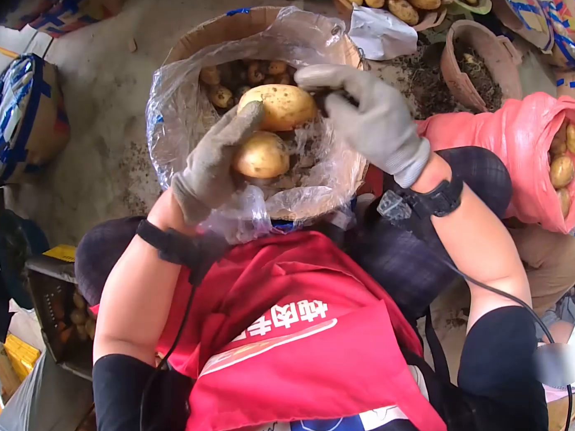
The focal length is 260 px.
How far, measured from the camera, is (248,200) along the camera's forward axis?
0.519m

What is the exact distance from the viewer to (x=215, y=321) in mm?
330

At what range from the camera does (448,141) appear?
20.99 inches

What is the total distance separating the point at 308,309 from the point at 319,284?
0.038 metres

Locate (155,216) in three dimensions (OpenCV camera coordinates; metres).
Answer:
(-0.151, -0.002, 0.263)

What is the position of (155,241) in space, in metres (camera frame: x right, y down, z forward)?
(-0.148, 0.025, 0.257)

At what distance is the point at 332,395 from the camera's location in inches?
6.79

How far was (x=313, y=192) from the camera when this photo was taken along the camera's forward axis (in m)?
0.523

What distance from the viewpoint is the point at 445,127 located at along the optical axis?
1.835ft

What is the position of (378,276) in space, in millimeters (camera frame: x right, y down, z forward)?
(156, 104, 411)

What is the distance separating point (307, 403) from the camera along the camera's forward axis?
0.167m

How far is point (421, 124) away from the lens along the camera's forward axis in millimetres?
635

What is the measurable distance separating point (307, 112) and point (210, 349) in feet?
1.093

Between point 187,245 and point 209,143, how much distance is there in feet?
0.386

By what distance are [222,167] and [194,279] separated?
0.157 meters

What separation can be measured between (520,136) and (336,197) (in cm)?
39.4

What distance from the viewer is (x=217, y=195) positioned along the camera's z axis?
272 millimetres

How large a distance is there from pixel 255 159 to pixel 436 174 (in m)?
0.186
